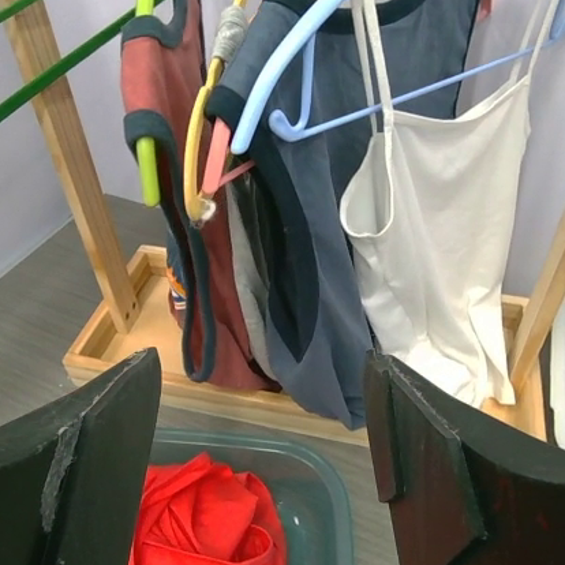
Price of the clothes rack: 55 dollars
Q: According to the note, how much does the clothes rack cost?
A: 55 dollars
Q: Along the gripper's forward direction, how far do the fingertips have left to the white strappy camisole at <434, 238>?
A: Approximately 11.4 inches
Q: Could you tell me how far to the left or right the white strappy camisole at <434, 238> is from the fingers?
A: Right: 6.1 inches
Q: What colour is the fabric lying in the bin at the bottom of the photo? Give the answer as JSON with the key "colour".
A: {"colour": "red"}
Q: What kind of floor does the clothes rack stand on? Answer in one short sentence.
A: It stands on a grey floor that looks like wood planks.
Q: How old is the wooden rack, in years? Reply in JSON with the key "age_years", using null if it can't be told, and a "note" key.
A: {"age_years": null, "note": "The rack's age can't be told from the photo."}
